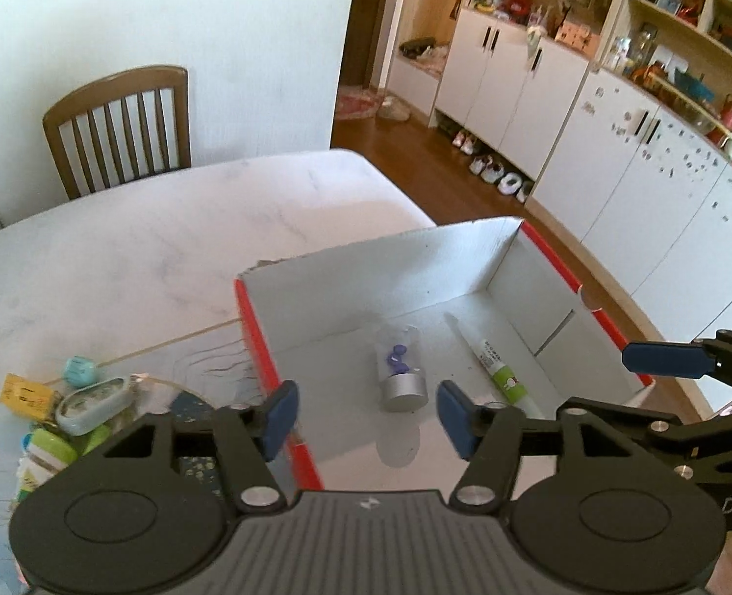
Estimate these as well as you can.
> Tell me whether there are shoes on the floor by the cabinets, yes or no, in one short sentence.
Yes, there are several shoes on the floor by the white cabinets.
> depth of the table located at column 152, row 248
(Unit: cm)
38.9
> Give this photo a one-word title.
Unboxed
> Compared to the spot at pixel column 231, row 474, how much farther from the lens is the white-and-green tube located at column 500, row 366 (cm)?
27.4
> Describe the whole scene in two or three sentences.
A black gripper reaches over an open white box with red edges, which holds a small clear container with a silver base and a white-and-green tube. The box sits by a pale marbled table with a wooden chair behind it and a cluster of small colourful items to the left. In the background, white cabinets line a room with a brown floor, and several shoes are tucked beneath them.
